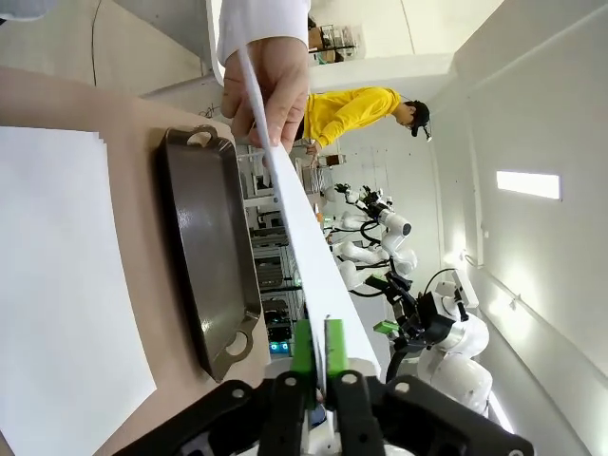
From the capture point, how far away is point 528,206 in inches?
103.08

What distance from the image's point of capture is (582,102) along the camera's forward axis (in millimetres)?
1625

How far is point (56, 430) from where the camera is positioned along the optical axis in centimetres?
20.3

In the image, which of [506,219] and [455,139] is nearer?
[506,219]

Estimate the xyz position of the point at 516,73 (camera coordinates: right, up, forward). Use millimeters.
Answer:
(1832, 1502, 2366)

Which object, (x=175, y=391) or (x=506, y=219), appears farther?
(x=506, y=219)

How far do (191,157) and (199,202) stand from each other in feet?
0.26

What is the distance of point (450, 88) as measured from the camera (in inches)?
152.97

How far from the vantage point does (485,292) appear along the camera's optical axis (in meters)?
3.67

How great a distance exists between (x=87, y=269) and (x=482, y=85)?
3835 millimetres

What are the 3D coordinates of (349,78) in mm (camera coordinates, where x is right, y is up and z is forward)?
(484, 1979, 3748)

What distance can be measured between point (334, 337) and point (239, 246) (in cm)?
59.6

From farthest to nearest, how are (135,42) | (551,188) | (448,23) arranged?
(448,23), (551,188), (135,42)

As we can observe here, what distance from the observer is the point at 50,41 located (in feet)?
3.15

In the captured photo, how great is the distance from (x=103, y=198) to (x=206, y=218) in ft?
0.85

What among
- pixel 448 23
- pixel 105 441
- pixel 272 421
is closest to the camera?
pixel 272 421

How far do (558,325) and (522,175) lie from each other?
1354 mm

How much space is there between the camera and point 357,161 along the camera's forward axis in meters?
5.43

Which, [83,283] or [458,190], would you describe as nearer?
[83,283]

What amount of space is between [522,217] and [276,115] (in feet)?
10.49

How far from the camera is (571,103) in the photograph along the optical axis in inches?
69.01

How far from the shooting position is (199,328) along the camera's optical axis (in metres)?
0.46

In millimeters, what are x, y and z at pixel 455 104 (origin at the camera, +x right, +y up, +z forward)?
(1868, 1768, 3837)
